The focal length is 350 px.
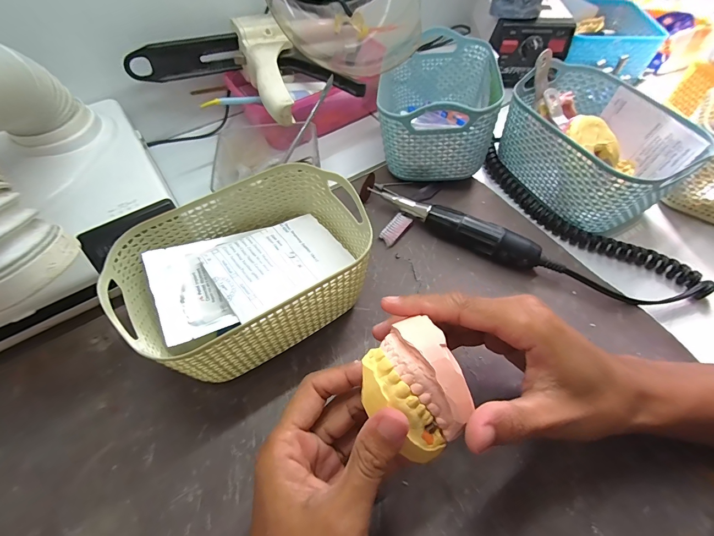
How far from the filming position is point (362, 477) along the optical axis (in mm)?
159

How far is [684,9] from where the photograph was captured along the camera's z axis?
50.0 centimetres

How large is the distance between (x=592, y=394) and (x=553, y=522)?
100mm

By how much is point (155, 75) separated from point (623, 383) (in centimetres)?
47.7

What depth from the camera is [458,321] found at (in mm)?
196

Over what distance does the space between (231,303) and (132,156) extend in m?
0.179

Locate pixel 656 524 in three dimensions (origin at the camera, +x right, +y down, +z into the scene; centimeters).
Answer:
(19.0, 16.3, 22.0)

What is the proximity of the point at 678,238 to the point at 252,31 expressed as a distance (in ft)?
1.595

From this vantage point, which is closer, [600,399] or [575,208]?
[600,399]

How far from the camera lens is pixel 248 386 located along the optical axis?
0.874ft

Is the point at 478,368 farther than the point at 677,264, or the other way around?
the point at 677,264

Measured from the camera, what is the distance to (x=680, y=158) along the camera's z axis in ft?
1.057

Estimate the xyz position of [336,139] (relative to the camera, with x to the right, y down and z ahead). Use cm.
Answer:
(-2.7, -17.1, 46.0)

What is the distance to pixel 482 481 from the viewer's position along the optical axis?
234 mm

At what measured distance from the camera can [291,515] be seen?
16.2 centimetres

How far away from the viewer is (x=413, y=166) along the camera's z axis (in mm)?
355

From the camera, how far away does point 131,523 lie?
21.9 centimetres

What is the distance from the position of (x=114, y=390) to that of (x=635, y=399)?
35.0cm

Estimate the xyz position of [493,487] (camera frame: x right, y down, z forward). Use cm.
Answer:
(9.1, 14.7, 23.1)

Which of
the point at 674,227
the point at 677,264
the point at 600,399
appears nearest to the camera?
the point at 600,399

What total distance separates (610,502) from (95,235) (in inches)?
16.08

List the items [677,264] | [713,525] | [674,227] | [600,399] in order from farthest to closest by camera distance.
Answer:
1. [674,227]
2. [677,264]
3. [713,525]
4. [600,399]

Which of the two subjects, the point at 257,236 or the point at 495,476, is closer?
the point at 495,476
